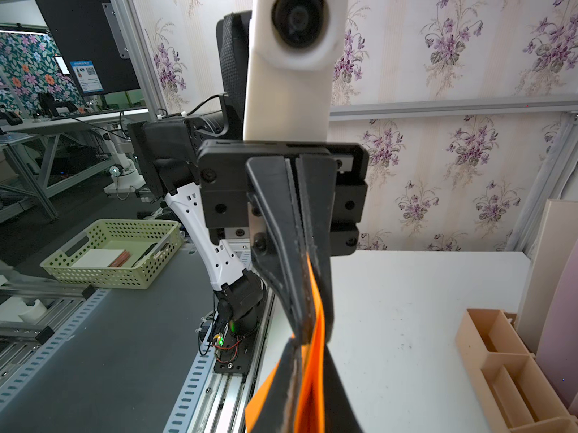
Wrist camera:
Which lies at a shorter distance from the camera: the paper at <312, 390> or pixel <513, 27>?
the paper at <312, 390>
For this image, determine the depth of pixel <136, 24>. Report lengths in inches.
22.6 in
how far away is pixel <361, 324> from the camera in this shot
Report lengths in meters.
0.549 m
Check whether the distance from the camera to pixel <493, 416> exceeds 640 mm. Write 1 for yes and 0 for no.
0
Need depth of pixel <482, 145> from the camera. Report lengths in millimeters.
609 mm
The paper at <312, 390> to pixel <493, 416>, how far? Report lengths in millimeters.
503 mm
